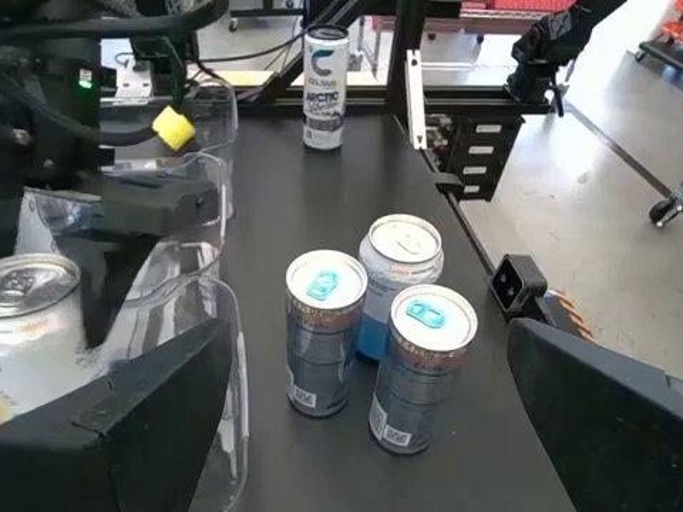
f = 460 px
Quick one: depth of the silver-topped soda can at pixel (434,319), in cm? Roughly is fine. approx. 27 cm
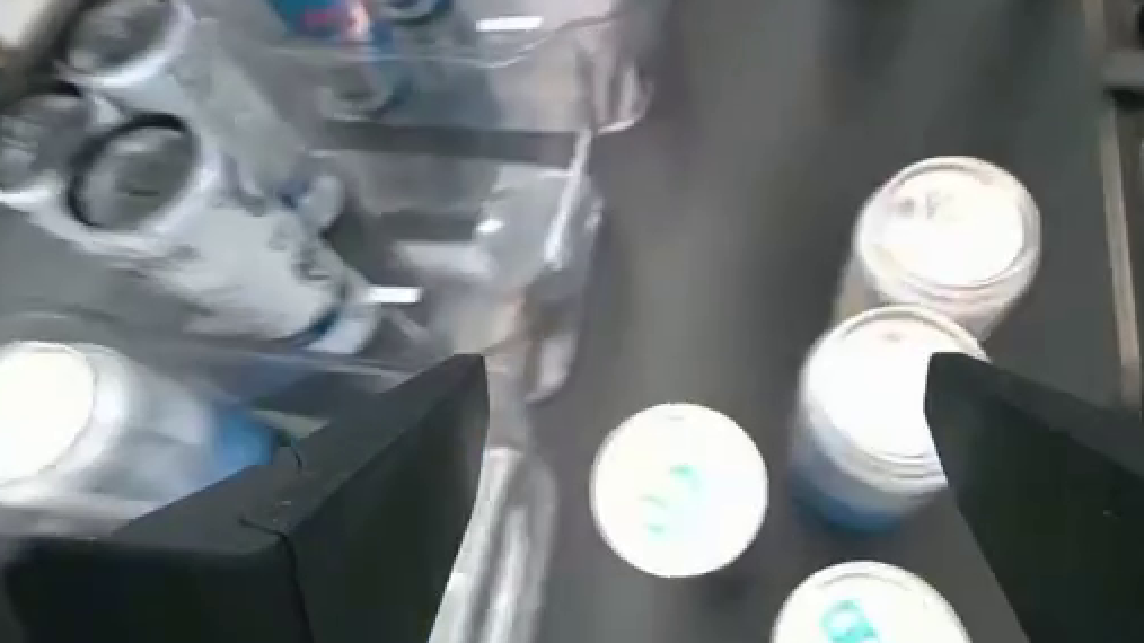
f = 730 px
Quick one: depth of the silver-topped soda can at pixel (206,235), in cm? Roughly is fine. approx. 27 cm
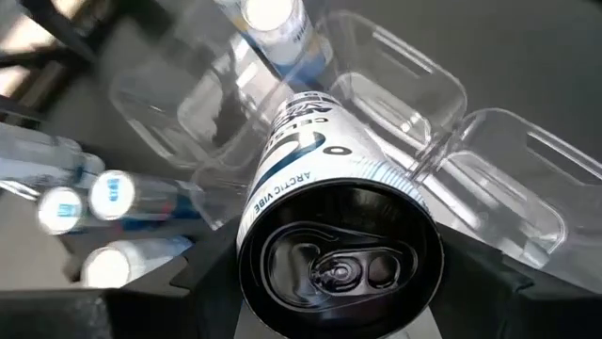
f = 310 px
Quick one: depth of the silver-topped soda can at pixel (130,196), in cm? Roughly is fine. approx. 32 cm
